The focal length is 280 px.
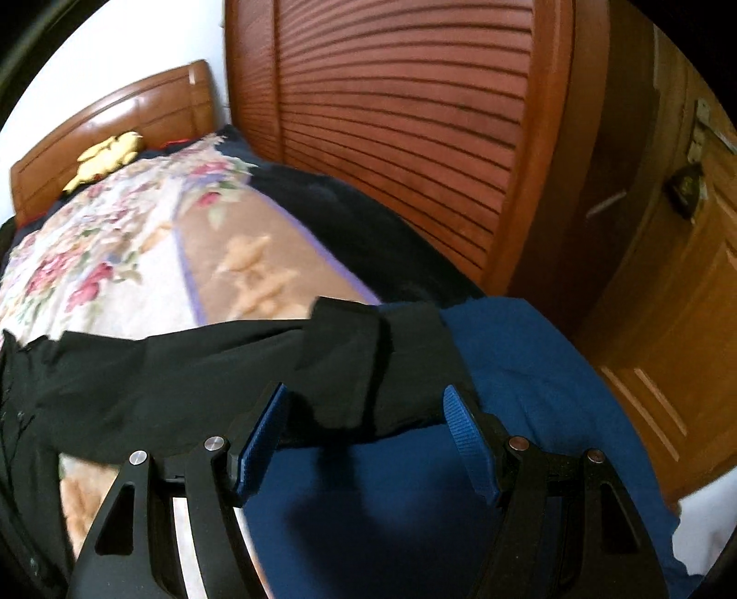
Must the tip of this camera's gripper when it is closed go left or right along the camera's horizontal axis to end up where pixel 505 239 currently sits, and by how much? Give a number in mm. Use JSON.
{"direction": "right", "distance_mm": 149}

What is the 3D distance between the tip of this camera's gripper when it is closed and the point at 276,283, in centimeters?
17.0

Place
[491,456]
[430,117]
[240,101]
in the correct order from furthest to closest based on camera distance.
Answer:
1. [240,101]
2. [430,117]
3. [491,456]

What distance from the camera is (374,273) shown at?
0.254 metres

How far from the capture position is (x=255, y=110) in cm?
78.1

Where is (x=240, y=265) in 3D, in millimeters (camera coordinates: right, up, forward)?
(-136, 53, 286)

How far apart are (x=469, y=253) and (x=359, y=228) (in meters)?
0.141

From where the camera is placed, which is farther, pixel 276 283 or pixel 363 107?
pixel 363 107

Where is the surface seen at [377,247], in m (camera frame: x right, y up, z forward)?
(0.011, 0.066, 0.281)

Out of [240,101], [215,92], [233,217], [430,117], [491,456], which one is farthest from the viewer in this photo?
[215,92]

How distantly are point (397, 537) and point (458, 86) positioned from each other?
1.255ft

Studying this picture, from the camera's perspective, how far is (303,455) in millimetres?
128

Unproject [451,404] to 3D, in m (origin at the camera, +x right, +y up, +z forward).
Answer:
(0.033, -0.035, 0.106)

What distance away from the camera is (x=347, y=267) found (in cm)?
25.9

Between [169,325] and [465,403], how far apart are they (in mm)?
301

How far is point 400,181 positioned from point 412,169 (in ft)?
0.109

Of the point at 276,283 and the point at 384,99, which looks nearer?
the point at 276,283

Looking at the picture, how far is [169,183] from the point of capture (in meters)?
0.562

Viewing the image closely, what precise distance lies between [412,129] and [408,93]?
5.3cm

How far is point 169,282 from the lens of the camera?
0.305 m

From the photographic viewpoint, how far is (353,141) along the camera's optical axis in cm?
44.1

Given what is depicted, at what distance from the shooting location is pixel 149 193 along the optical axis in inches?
23.65

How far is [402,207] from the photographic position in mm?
409

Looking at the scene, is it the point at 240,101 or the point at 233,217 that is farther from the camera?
the point at 240,101

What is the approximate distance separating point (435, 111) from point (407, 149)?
78 millimetres

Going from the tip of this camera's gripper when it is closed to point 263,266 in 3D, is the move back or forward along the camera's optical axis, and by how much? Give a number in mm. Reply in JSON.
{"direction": "forward", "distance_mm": 149}

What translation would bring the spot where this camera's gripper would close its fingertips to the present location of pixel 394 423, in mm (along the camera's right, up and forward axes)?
(12, -15, -1)
